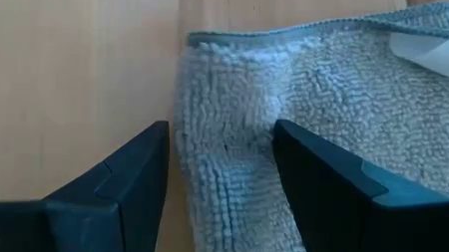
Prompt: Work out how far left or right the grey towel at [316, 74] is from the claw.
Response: right: 1.5 inches

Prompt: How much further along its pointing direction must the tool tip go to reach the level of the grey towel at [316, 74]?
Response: 0.8 inches

